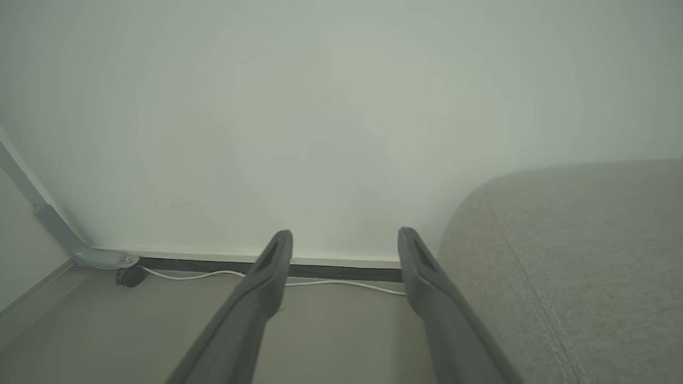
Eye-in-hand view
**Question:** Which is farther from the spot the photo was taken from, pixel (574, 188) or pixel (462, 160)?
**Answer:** Pixel (462, 160).

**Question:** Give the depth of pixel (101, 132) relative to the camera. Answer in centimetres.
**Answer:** 54.1 cm.

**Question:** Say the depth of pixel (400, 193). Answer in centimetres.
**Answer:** 50.2 cm.

